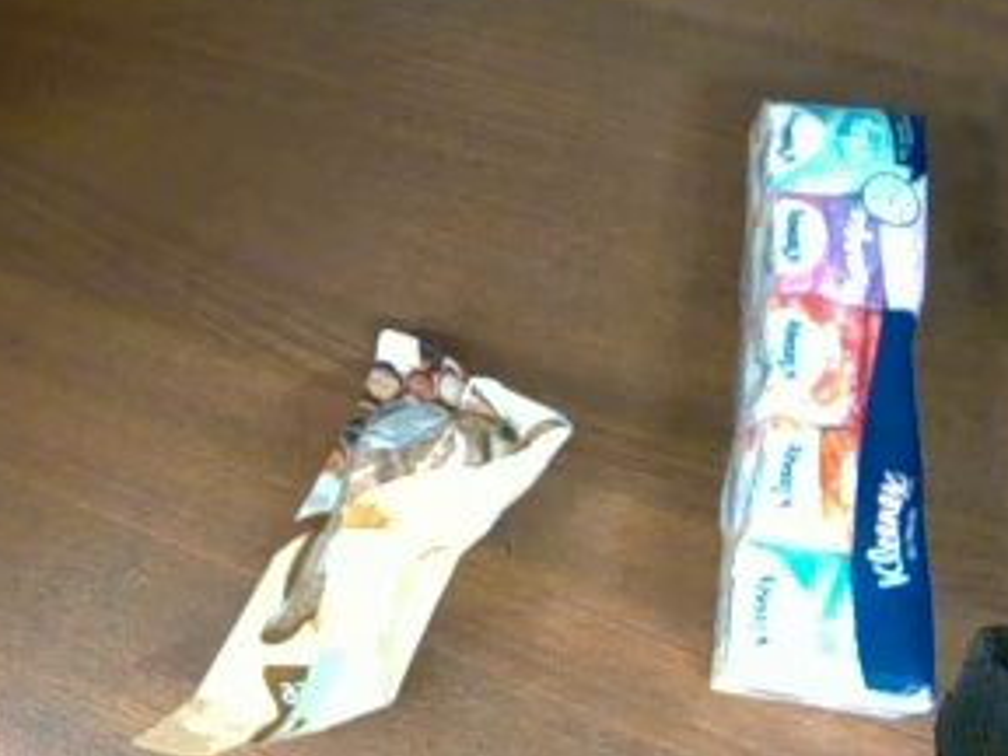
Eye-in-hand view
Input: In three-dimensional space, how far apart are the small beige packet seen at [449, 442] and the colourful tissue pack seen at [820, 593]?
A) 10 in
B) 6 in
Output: B
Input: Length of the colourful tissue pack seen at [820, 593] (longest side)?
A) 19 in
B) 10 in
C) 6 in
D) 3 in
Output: B
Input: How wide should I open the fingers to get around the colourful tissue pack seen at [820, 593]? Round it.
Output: 3 in
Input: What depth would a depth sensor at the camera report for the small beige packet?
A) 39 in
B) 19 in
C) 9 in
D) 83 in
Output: B
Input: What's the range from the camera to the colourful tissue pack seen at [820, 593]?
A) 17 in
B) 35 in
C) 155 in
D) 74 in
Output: A
